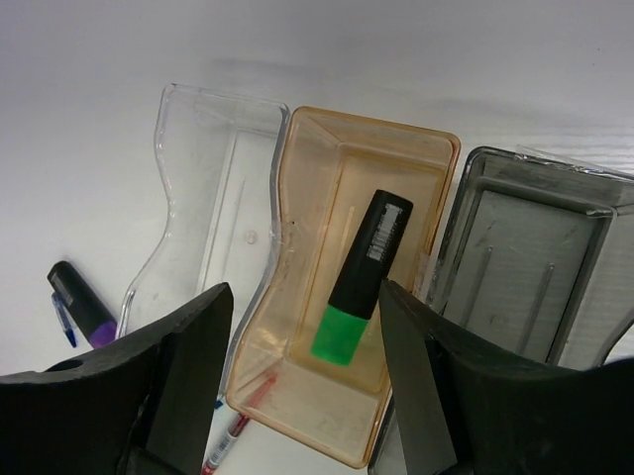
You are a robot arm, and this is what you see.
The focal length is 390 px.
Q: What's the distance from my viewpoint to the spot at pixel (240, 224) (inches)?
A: 11 inches, roughly.
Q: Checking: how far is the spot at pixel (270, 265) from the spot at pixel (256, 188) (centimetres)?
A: The distance is about 8 centimetres.
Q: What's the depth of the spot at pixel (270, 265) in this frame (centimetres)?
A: It's roughly 22 centimetres from the lens.
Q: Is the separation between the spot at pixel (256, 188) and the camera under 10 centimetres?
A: no
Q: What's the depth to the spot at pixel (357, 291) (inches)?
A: Depth: 9 inches.
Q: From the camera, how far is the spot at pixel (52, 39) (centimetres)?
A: That's 34 centimetres.
